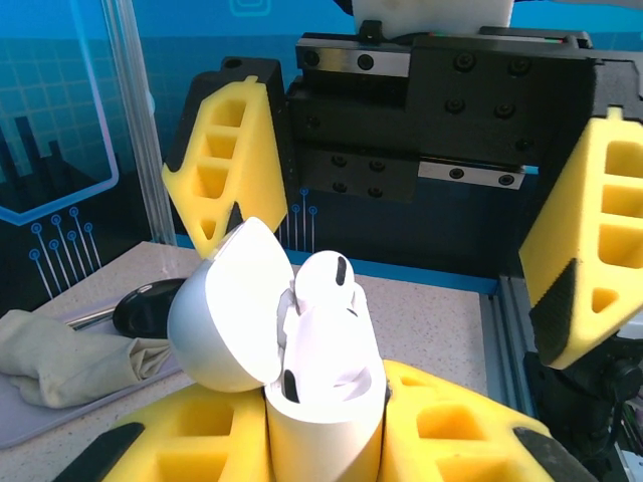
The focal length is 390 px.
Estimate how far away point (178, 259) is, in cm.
78.9
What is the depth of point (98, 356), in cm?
51.8
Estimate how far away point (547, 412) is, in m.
0.43
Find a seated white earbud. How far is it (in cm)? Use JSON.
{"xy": [325, 280], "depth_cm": 8.6}
